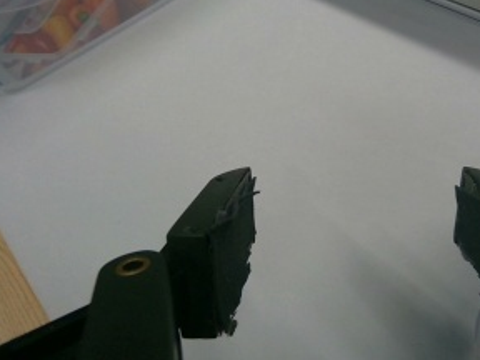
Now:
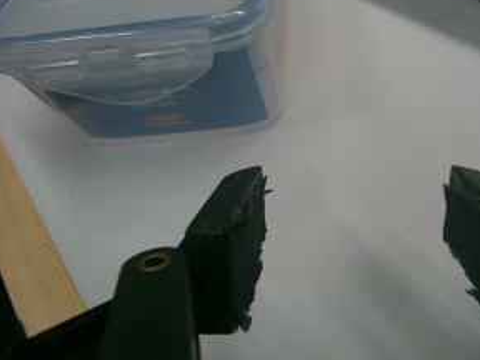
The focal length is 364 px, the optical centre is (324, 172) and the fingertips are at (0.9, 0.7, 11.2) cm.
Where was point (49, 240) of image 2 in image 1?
[3, 243]
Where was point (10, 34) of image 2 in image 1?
out of view
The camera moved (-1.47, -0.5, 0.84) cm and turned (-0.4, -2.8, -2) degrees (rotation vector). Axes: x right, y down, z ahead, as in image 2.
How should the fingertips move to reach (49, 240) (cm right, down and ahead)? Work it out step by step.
Same point in image 1: (3, 243)
Lens distortion: small
Without the rotation = (3, 243) rotated by (0.4, 2.8, 2) degrees = (32, 227)
Parallax in x = 32 - 49 = -17 px
Pixels from centre = 32 - 324 = -292 px
Depth = (focal length * move right - pixels from centre * move ahead) / parallax = (364 * (-1.47) - (-292) * 0.84) / (-17) = (-535.08 - (-245.28)) / (-17) = -289.8 / (-17) = 17.0 cm
Right of the camera ~ -13.0 cm
Down from the camera ~ 3.2 cm
Offset = (right, down, depth) - fingertips = (-13.0, 3.2, 17.0) - (0.9, 0.7, 11.2) = (-13.9, 2.5, 5.8) cm
Would the fingertips close on that exact spot? no
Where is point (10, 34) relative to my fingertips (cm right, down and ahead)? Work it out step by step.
Same point in image 1: out of view, so can't triangulate
Depth by eye ~ 14.5 cm
Right of the camera = (x - centre x) * depth / focal length = (10 - 324) * 14.5 / 364 = -12.5 cm
Down from the camera = (y - centre y) * depth / focal length = (34 - 172) * 14.5 / 364 = -5.5 cm
Offset = (right, down, depth) - fingertips = (-12.5, -5.5, 14.5) - (0.9, 0.7, 11.2) = (-13.4, -6.2, 3.3) cm
Would the fingertips close on that exact spot? no
